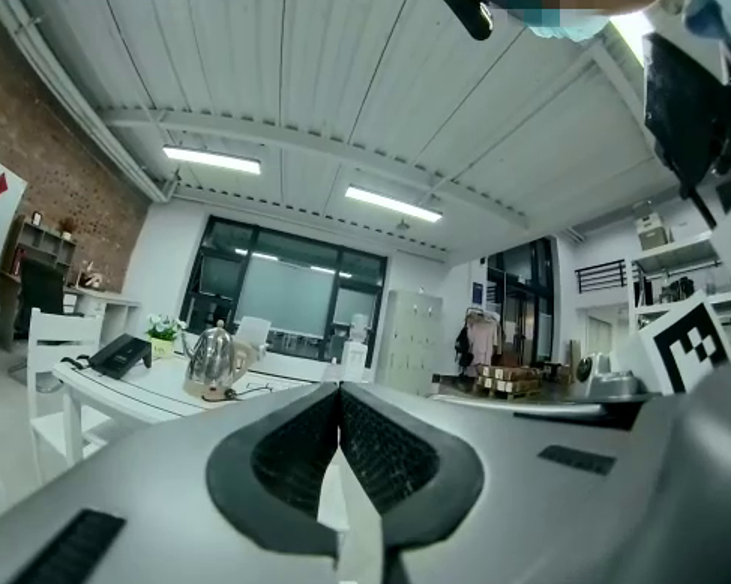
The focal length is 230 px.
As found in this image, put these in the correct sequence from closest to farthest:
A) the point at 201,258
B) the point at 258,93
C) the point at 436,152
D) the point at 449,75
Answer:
the point at 449,75, the point at 258,93, the point at 436,152, the point at 201,258

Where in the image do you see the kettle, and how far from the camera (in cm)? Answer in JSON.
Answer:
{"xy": [213, 359], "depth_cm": 57.1}

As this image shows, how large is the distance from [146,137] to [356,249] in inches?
155.01

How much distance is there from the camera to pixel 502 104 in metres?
1.342

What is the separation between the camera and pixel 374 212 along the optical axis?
11.461 ft

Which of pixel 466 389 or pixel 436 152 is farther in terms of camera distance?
pixel 466 389

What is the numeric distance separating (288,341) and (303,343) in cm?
26.8

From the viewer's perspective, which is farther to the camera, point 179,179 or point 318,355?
point 318,355

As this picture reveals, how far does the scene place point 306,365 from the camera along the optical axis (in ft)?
12.248

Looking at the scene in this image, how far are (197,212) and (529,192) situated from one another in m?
5.018

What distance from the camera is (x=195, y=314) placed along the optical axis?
330.2 centimetres

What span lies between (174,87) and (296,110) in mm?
1274

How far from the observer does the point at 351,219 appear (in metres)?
3.837

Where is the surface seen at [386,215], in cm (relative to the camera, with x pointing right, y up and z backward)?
(35.7, 123.2, -353.9)

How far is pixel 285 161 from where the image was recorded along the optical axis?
240.1 centimetres

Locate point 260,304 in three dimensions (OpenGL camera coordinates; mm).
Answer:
(-1831, -235, -3700)

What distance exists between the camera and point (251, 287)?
367.0 cm

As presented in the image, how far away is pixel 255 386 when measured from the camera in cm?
79.8
